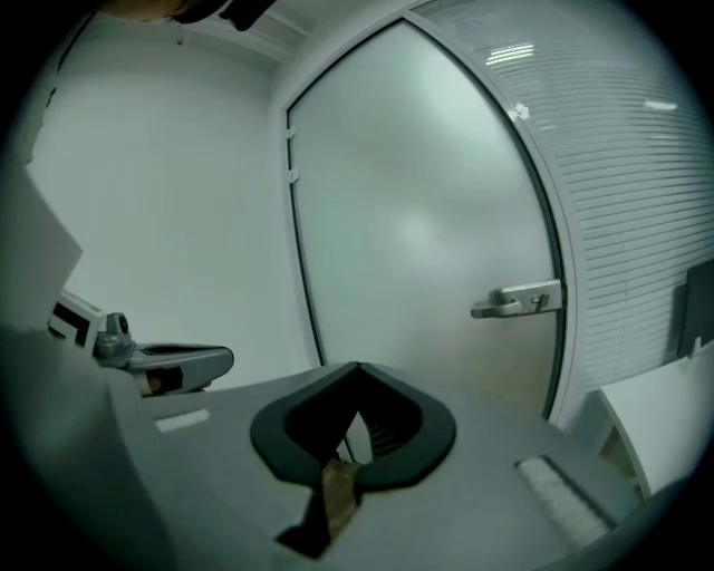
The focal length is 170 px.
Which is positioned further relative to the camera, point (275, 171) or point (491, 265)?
point (275, 171)

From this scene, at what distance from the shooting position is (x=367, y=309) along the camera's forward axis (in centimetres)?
55.5

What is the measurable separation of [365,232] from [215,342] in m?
0.765

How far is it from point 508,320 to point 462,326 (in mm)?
113

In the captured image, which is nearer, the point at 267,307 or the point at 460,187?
the point at 460,187

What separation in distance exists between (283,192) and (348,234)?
482 millimetres

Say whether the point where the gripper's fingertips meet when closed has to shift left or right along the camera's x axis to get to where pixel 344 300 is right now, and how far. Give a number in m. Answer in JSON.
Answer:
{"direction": "left", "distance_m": 0.049}

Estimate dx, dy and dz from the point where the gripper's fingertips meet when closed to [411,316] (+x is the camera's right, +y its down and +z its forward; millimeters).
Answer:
(155, 42, 359)

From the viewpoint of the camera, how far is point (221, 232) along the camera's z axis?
66.0 centimetres

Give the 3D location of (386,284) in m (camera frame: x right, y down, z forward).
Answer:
(0.082, 0.005, 0.503)

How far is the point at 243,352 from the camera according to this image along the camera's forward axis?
660 millimetres

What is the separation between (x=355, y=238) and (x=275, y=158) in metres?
0.771

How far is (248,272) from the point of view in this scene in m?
0.736

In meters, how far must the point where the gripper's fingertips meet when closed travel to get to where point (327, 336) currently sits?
0.626

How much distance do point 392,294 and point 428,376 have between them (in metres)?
0.272

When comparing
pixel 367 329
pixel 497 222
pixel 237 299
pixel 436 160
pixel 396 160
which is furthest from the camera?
pixel 237 299

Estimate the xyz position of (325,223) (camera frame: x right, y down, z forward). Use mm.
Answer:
(-134, -234, 633)

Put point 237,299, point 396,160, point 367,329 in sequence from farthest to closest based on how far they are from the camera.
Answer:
point 237,299
point 367,329
point 396,160

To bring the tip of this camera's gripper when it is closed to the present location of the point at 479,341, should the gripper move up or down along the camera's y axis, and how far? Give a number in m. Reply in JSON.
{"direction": "down", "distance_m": 0.095}

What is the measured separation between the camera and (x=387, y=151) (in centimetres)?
44.4

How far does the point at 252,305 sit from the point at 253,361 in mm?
274

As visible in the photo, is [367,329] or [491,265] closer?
[491,265]

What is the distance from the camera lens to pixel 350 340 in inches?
24.27

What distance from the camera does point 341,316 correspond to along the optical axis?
628 millimetres

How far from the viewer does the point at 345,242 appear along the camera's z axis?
58.1cm

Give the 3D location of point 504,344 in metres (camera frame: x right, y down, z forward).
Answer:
(0.352, 0.148, 0.320)

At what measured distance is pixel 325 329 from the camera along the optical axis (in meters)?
0.697
